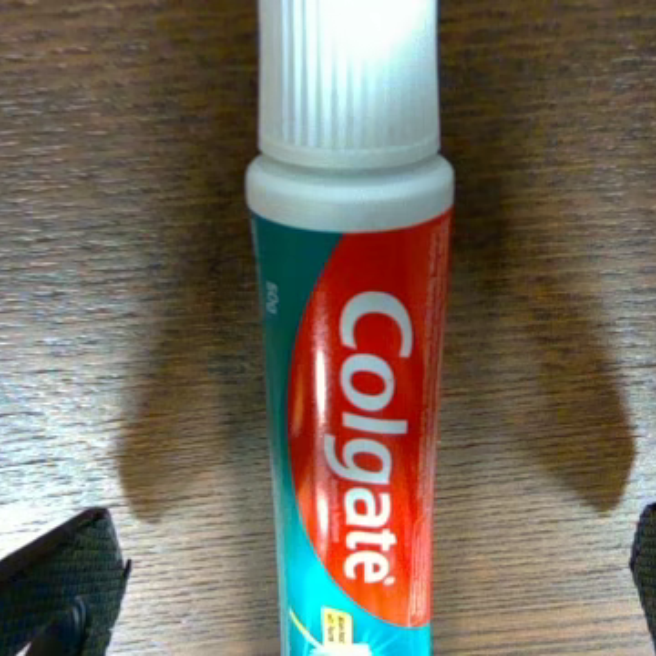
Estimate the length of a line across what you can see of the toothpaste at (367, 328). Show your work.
True size ≈ 1.9 cm
Endpoints: (265, 328), (441, 328)
Size in the image = 441 - 265 = 176 px
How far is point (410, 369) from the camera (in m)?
0.064
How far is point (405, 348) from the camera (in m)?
0.063
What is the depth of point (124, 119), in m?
0.070
